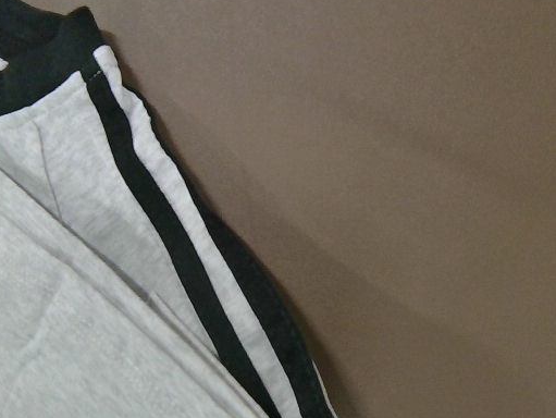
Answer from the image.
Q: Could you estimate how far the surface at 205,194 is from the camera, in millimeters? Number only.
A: 207
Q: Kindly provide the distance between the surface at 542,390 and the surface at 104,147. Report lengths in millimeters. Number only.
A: 191
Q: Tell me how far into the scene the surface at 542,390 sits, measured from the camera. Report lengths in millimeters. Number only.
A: 177
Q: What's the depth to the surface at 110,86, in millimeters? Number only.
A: 210
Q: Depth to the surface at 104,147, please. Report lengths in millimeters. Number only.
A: 211
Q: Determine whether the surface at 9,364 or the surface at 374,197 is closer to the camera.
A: surface at 374,197
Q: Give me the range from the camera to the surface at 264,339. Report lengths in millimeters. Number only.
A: 194
